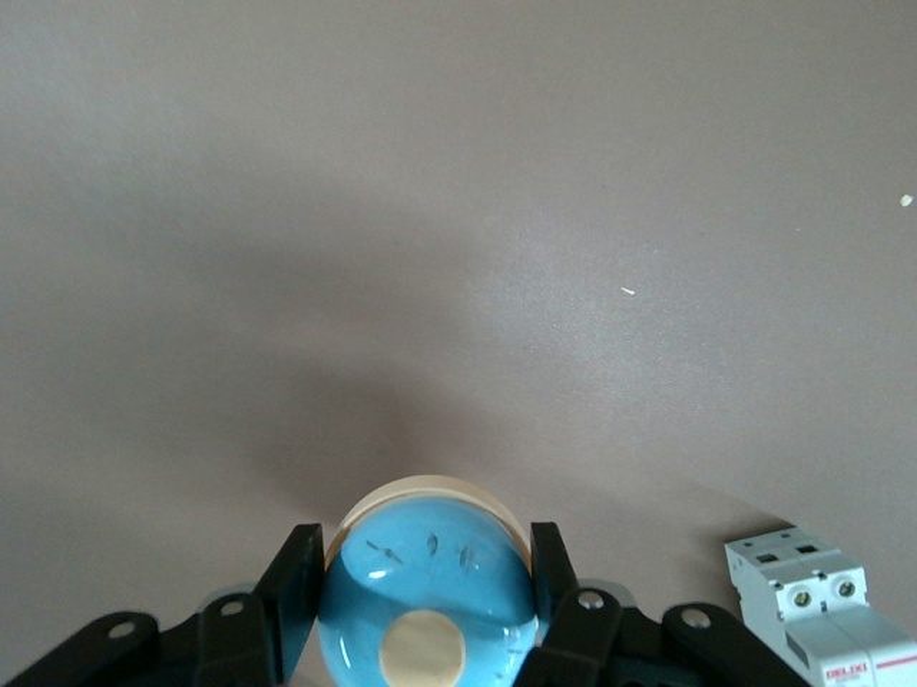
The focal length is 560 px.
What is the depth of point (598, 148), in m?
0.240
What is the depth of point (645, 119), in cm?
23.9
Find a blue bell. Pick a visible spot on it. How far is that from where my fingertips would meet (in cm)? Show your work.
Where the fingertips would meet: at (425, 547), depth ≈ 16.4 cm
Blue bell: at (426, 597), depth ≈ 13.0 cm
Ahead = object depth - fingertip depth = 13.0 - 16.4 = -3.4 cm
Right of the fingertips ≈ 0.2 cm
Down from the fingertips ≈ 0.0 cm
Distance = √(ahead² + right² + down²) = √((-3.4)² + 0.2² + 0.0²) = 3.4 cm
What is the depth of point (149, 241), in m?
0.241
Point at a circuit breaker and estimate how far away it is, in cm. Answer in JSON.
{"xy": [815, 610], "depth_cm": 21.6}
